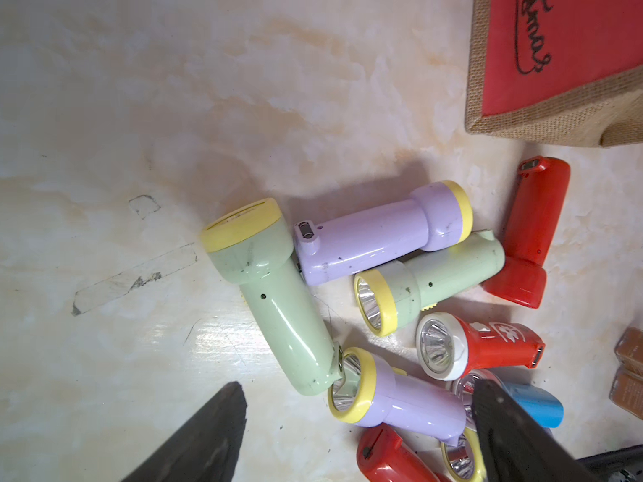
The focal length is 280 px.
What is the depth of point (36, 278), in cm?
15.0
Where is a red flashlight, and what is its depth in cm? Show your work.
Pixel: (519, 282)
Endpoints: (508, 300), (554, 157)
Span in pixels = sqrt((554 - 508)**2 + (300 - 157)**2) = 150 px
True span ~ 11.8 cm
Distance from the camera = focal length * true span / span in pixels = 280 * 11.8 / 150 = 22.0 cm
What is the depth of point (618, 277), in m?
0.347
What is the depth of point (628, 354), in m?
0.353
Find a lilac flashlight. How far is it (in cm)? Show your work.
Pixel: (345, 245)
Endpoints: (297, 256), (470, 206)
Span in pixels = sqrt((470 - 297)**2 + (256 - 206)**2) = 180 px
True span ~ 11.9 cm
Distance from the camera = focal length * true span / span in pixels = 280 * 11.9 / 180 = 18.5 cm
